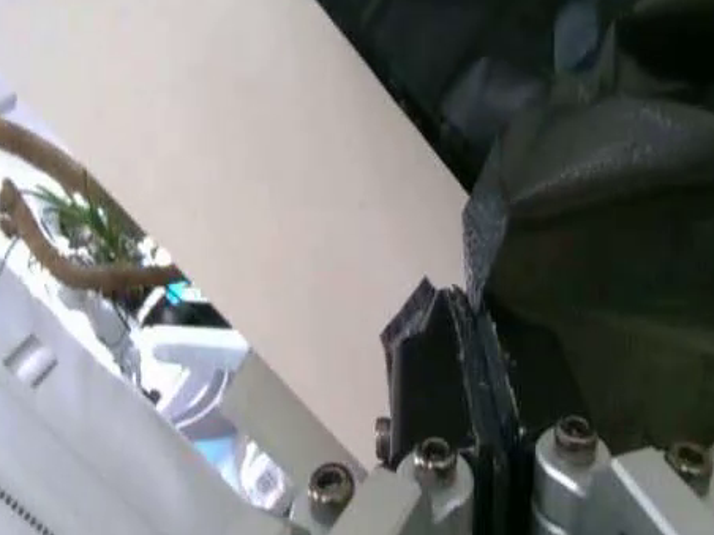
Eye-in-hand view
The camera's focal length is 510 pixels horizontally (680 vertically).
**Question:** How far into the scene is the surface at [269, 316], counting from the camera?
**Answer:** 70.0 cm.

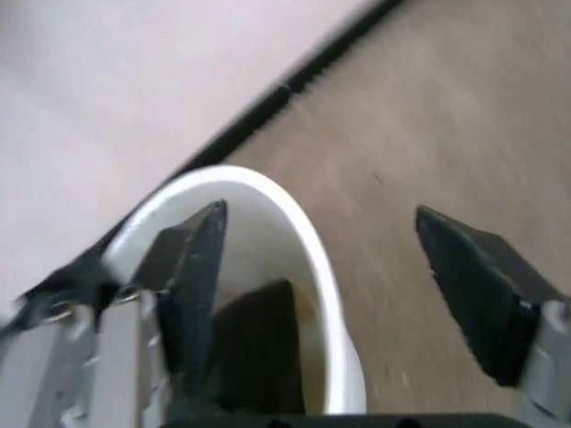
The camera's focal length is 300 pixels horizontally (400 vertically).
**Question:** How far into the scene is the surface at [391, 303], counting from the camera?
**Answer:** 41.3 cm.

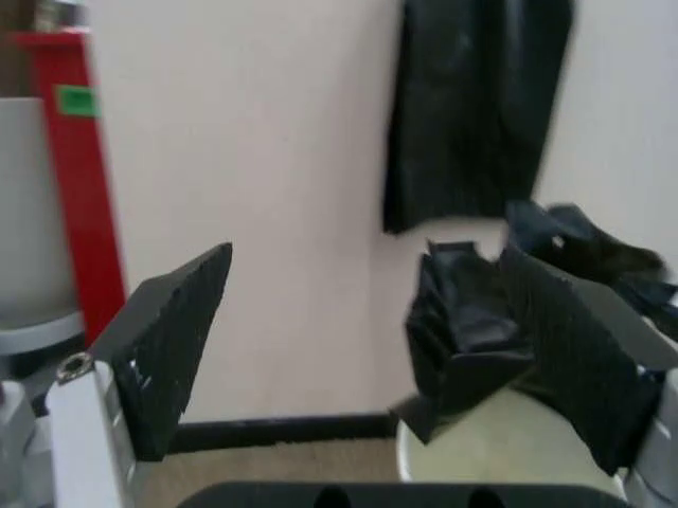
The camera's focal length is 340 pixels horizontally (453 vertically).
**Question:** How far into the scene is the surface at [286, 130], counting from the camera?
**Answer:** 54.5 cm.

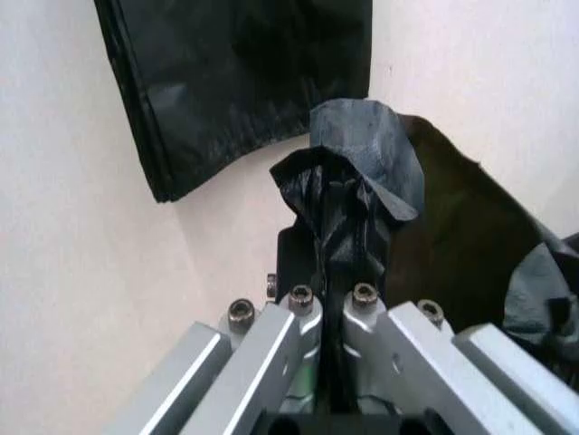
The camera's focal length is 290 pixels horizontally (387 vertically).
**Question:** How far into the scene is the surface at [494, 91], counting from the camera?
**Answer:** 50.3 cm.

